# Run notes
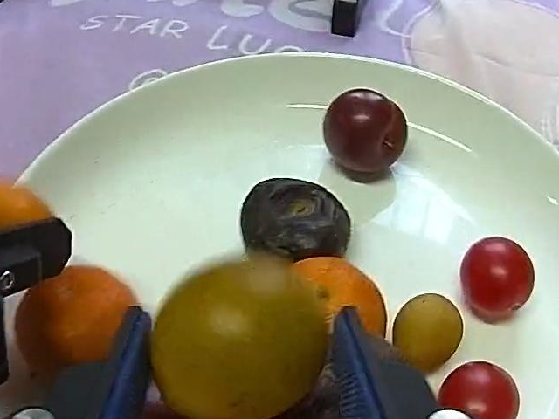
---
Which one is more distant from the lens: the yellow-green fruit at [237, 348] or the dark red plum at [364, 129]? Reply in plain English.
My answer is the dark red plum.
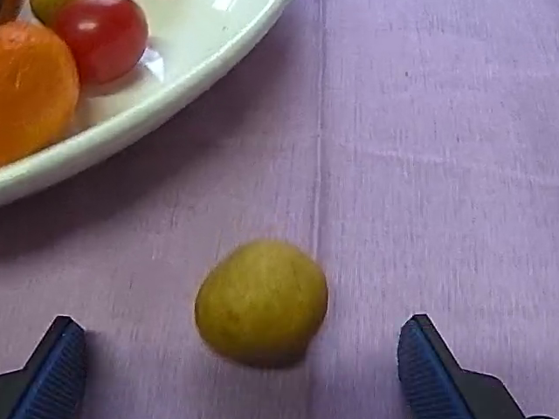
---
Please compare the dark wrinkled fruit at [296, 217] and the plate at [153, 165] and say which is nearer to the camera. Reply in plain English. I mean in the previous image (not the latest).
That would be the dark wrinkled fruit.
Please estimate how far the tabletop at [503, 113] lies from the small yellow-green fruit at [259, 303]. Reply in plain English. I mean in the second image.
About 10.7 cm apart.
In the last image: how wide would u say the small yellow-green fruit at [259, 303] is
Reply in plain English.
I'd say 2.6 cm.
